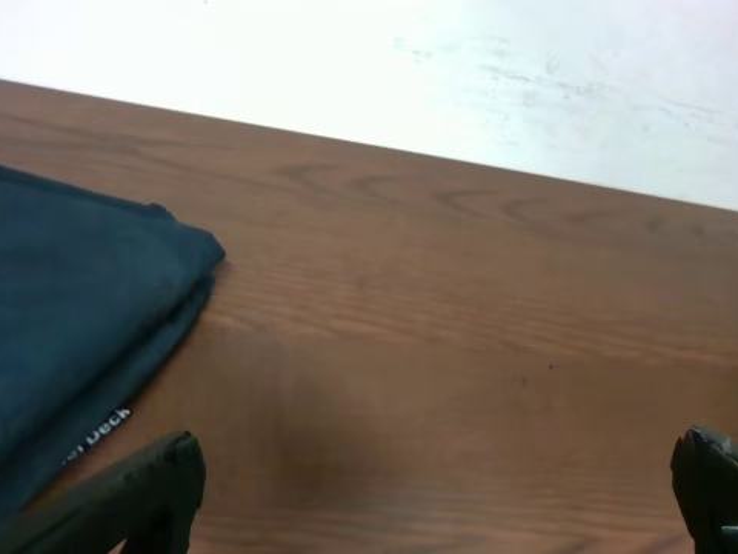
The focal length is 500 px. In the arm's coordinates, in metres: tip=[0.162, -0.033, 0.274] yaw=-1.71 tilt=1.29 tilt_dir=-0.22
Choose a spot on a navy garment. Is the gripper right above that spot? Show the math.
Navy garment: pixel (79, 279)
Going straight down, the gripper lands: below the picture
Offset right in the picture ≈ -0.194 m
Offset up in the picture ≈ 0.191 m
Picture right, in the arm's axes = (cos(yaw), sin(yaw)) = (cos(-1.71), sin(-1.71)) = (-0.139, -0.990)
Picture up, in the arm's axes = (-sin(yaw), cos(yaw)) = (0.990, -0.139)
Move = offset right × picture right + offset up × picture up = -0.194 × (-0.139, -0.990) + 0.191 × (0.990, -0.139) = (0.216, 0.166) m
Target = tip + move = (0.162, -0.033) + (0.216, 0.166) = (0.378, 0.133) m
Length of the move = √(0.216² + 0.166²) = 0.272 m
Lined up (within 0.02 m)? 0.272 ≥ 0.02, so no
